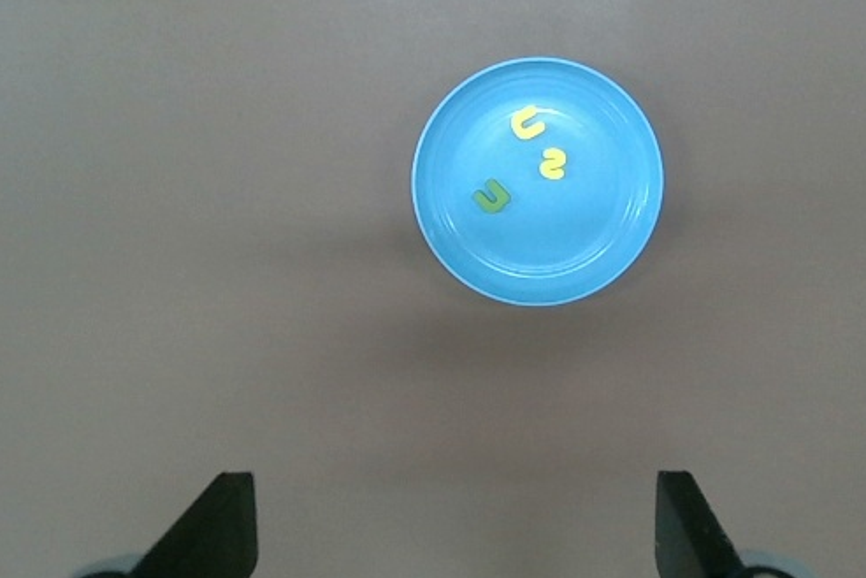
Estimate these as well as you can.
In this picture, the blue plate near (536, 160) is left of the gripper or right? right
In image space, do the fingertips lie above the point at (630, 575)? yes
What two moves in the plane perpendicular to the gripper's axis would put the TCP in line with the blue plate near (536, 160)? 3.8 cm right / 8.3 cm up
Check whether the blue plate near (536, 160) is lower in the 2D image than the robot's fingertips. no
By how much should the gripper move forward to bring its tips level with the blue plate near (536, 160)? 39.2 cm
